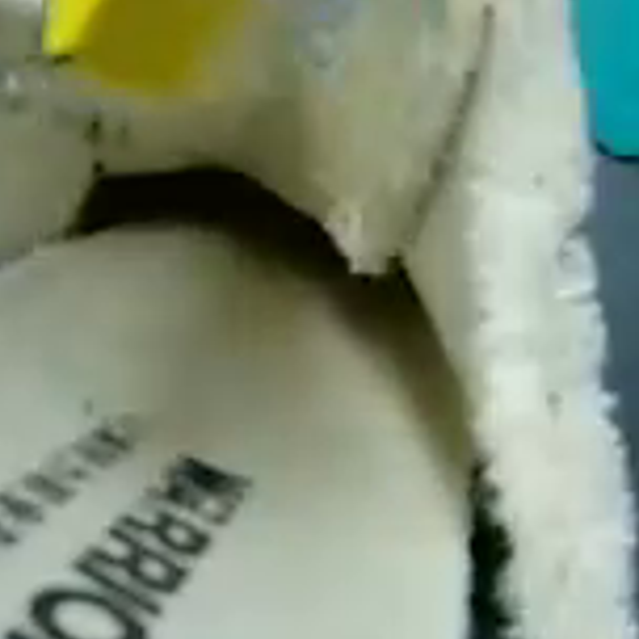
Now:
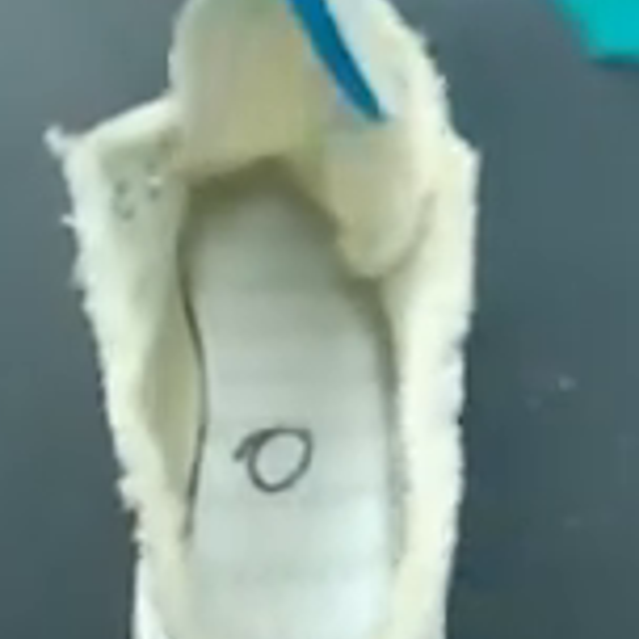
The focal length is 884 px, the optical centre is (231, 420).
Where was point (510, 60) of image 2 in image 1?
hidden
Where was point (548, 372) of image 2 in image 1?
out of view
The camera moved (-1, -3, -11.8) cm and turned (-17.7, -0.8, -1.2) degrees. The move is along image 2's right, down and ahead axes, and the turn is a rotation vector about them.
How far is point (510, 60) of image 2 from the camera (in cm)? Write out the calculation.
Match in image 1: hidden, so can't triangulate
Depth by eye ≈ 45.3 cm
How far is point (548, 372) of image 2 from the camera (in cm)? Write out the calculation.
Match in image 1: out of view, so can't triangulate
Depth by eye ≈ 29.1 cm
